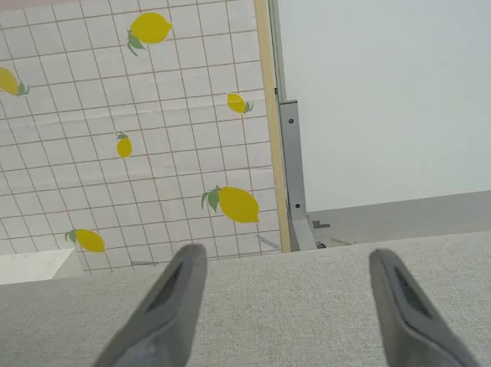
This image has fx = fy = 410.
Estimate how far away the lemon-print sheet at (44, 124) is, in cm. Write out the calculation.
Physical size: about 46.7 cm
Opposite edges: (31, 8), (58, 248)
Size in the image = sqrt((58 - 31)^2 + (248 - 8)^2) = 242 px
Distance = focal length * physical size / size in the image = 410 * 46.7 / 242 = 79.1 cm
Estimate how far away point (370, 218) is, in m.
1.059
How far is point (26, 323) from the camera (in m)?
0.321
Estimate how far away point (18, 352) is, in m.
0.287
